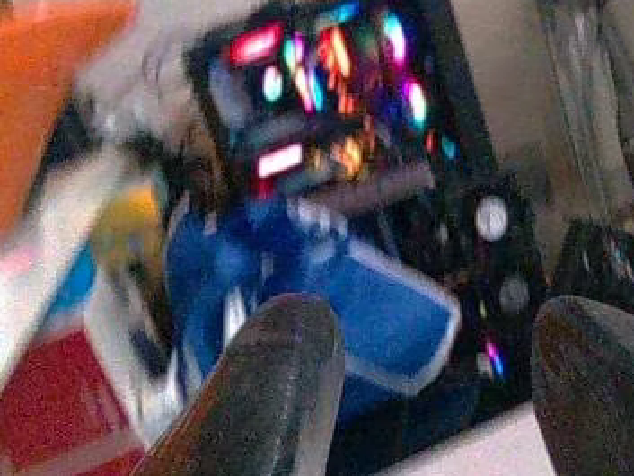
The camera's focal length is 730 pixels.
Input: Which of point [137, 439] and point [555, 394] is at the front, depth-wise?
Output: point [555, 394]
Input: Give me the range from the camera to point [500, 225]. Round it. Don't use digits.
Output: ninety-six centimetres
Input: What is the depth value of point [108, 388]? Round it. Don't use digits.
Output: fifty-nine centimetres
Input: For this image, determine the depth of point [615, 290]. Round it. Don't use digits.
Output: eighty-seven centimetres
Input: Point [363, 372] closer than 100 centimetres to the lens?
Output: yes
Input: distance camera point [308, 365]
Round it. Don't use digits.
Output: eight centimetres
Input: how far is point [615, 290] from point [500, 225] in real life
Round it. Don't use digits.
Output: seventeen centimetres
